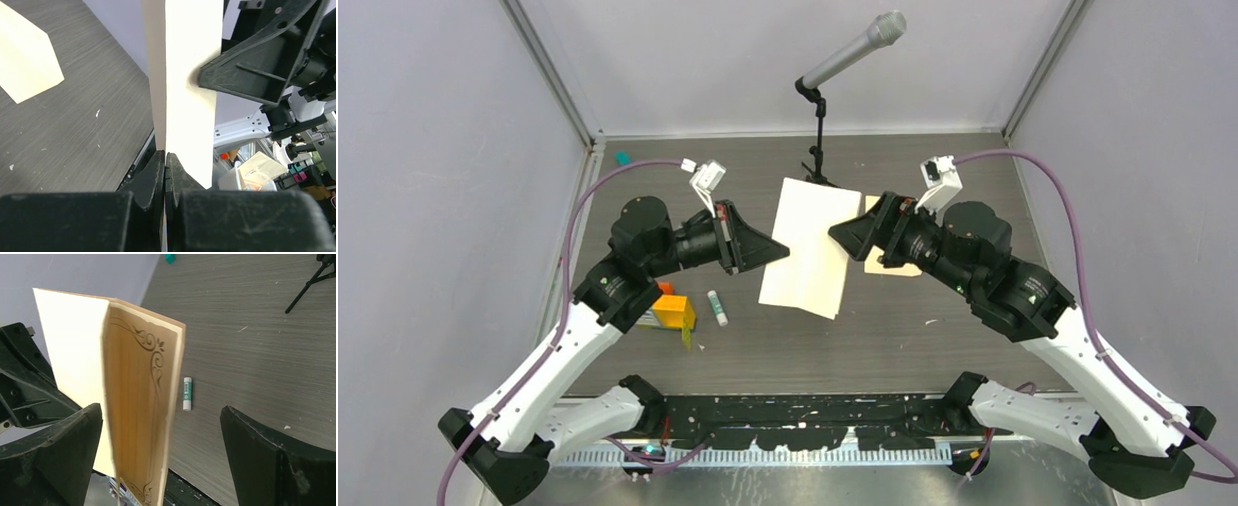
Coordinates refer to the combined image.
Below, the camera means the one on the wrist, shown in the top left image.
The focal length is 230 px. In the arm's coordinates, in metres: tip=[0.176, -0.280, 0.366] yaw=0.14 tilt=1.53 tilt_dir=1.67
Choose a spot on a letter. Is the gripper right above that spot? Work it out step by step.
Letter: pixel (192, 79)
Where the gripper would land: (8, 234)
Gap right in the picture ≈ 0.008 m
Gap up in the picture ≈ 0.061 m
Picture right, in the arm's axes = (cos(yaw), sin(yaw)) = (cos(0.14), sin(0.14)) = (0.990, 0.140)
Picture up, in the arm's axes = (-sin(yaw), cos(yaw)) = (-0.140, 0.990)
Move = gap right · picture right + gap up · picture up = 0.008 · (0.990, 0.140) + 0.061 · (-0.140, 0.990) = (-0.001, 0.062) m
Goal = tip + move = (0.176, -0.280) + (-0.001, 0.062) = (0.175, -0.218) m
Length of the move = √((-0.001)² + 0.062²) = 0.062 m
Lined up (within 0.02 m)? 0.062 ≥ 0.02, so no
